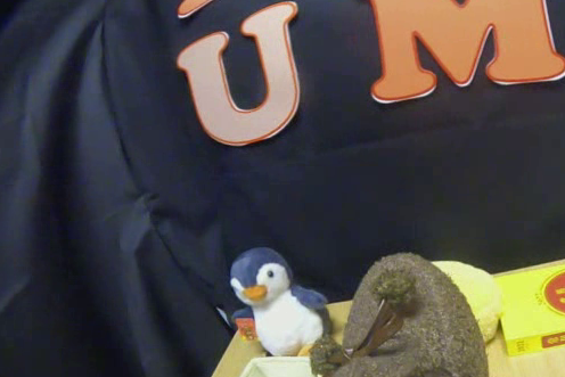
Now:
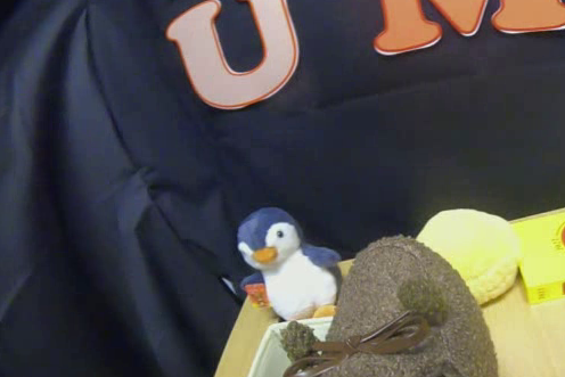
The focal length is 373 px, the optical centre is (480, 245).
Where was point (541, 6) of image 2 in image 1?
[535, 55]
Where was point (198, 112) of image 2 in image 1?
[203, 145]
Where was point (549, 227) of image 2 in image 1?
[533, 281]
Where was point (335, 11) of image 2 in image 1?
[336, 57]
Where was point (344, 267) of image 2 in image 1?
[333, 307]
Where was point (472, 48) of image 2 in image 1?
[466, 98]
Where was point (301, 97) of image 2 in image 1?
[301, 139]
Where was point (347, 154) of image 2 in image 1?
[342, 198]
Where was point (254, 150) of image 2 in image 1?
[254, 188]
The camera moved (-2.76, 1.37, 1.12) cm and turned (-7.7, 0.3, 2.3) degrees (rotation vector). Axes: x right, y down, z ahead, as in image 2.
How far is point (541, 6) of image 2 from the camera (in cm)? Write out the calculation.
Same point in image 1: (535, 55)
Lens distortion: too large to triangulate
Depth ≈ 51.9 cm
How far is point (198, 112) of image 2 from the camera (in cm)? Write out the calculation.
Same point in image 1: (203, 145)
Lens distortion: too large to triangulate
Depth ≈ 58.2 cm
